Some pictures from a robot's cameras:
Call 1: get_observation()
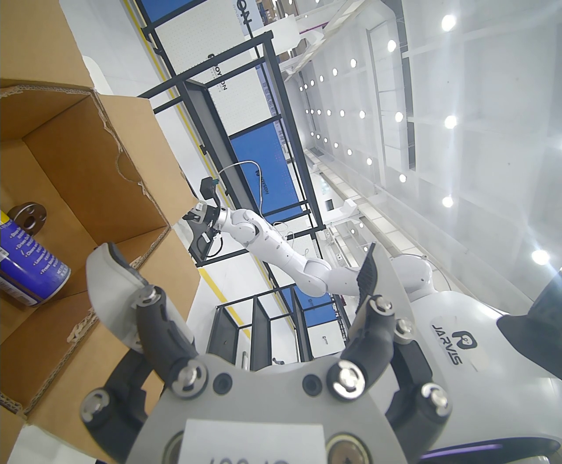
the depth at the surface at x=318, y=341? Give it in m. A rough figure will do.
Looks like 4.5 m.
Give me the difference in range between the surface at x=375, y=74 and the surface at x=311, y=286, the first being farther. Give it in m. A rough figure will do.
Looks like 3.9 m.
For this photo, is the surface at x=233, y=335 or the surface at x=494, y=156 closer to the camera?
It's the surface at x=233, y=335.
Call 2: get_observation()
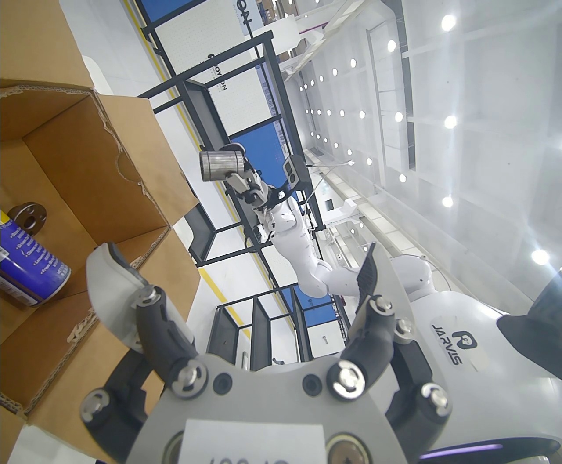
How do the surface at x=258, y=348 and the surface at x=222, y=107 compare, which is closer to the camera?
That's the surface at x=258, y=348.
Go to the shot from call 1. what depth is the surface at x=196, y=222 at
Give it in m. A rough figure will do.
0.6 m or so.
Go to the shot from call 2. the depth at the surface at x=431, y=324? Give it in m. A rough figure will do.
Maybe 0.4 m.
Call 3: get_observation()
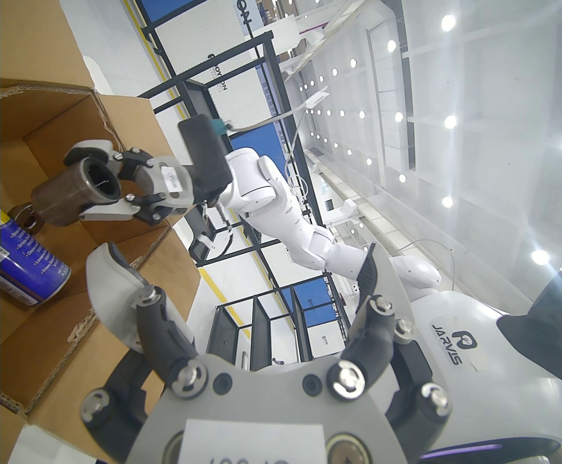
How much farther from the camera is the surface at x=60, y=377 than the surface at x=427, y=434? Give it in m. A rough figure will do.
Just about 0.1 m.
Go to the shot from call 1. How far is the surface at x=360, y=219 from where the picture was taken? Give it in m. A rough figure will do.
6.2 m.
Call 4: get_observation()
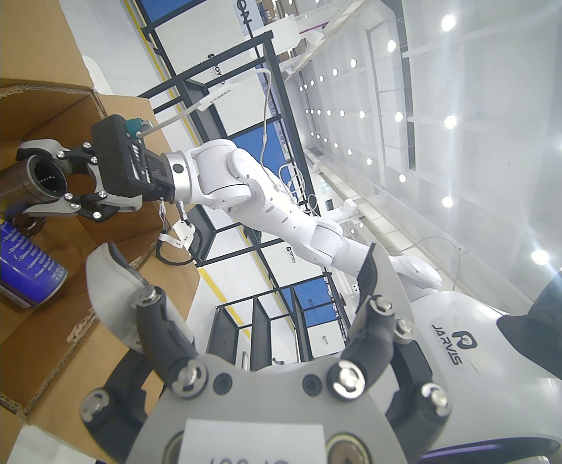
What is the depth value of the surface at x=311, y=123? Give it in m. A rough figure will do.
I'd say 6.6 m.
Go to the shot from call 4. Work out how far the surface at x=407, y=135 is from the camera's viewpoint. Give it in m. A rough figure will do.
The surface at x=407, y=135 sits about 4.5 m away.
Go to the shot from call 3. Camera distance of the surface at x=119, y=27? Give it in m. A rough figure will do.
It's about 1.7 m away.
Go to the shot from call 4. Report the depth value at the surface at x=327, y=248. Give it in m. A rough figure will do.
Its depth is about 0.4 m.
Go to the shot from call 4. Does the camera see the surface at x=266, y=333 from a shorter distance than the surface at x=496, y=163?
Yes
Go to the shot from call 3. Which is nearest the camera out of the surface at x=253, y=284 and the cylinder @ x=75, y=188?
The cylinder @ x=75, y=188 is nearer the lens.
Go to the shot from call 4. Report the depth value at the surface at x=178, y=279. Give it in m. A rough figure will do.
0.3 m.
